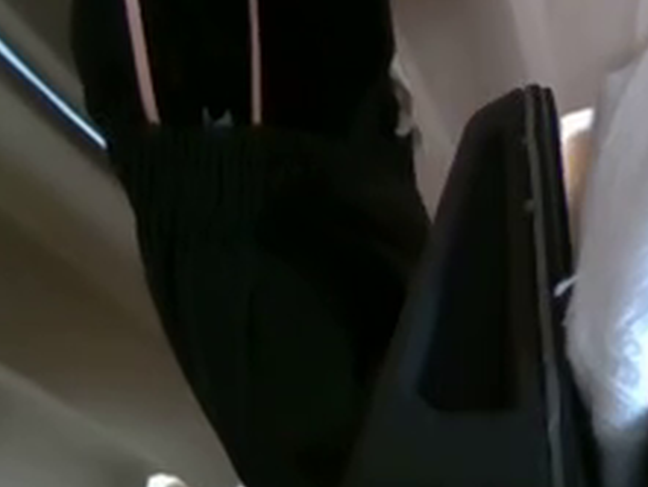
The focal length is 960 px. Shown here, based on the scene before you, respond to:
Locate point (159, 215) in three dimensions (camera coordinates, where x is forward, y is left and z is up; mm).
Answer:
(333, 53, 10)

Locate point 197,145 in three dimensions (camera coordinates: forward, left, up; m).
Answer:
(0.337, 0.041, 0.034)

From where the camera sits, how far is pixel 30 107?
0.747 m

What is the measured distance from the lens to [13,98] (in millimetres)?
735

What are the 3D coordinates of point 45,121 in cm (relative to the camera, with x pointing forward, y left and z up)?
(76.7, 20.6, 9.5)

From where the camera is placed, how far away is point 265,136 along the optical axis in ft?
1.146

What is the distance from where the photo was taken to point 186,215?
1.091 feet

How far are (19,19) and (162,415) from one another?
0.613 metres

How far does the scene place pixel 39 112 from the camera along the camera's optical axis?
29.73 inches

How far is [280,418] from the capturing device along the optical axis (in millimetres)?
365

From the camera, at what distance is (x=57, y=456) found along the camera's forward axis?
113.0 centimetres

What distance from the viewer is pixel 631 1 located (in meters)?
1.075

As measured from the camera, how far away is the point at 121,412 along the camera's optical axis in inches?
44.42
